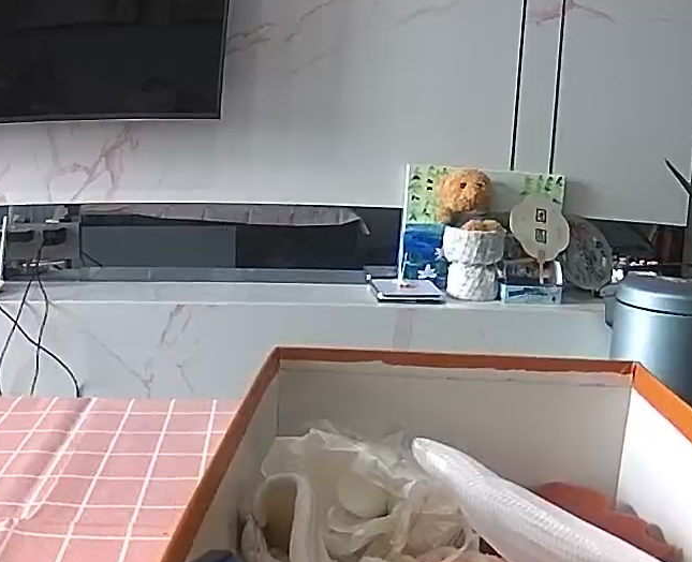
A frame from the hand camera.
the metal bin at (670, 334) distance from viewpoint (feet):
4.9
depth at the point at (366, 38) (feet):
6.1
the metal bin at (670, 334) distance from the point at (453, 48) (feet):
2.8
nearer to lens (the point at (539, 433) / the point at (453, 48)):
point at (539, 433)
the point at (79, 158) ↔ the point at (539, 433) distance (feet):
5.5
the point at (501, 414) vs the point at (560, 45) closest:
point at (501, 414)
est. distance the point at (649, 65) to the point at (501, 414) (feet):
5.6
